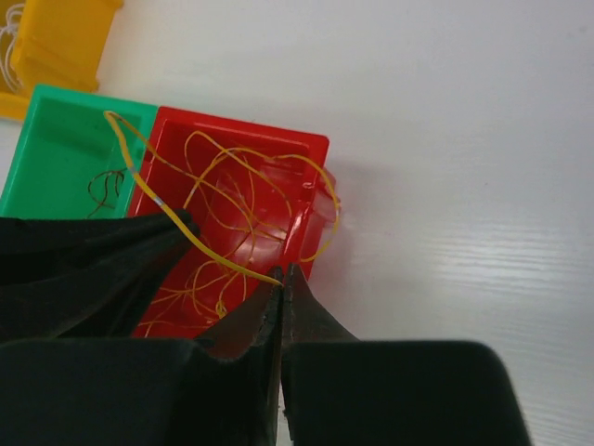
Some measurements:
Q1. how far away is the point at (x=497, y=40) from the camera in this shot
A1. 26.4 cm.

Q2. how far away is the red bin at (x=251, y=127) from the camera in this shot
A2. 22.0 cm.

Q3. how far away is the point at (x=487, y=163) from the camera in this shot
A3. 25.6 cm.

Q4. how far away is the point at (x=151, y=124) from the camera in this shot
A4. 24.6 cm.

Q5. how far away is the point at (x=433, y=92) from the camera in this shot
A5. 27.4 cm.

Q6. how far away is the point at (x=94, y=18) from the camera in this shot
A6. 34.0 cm.

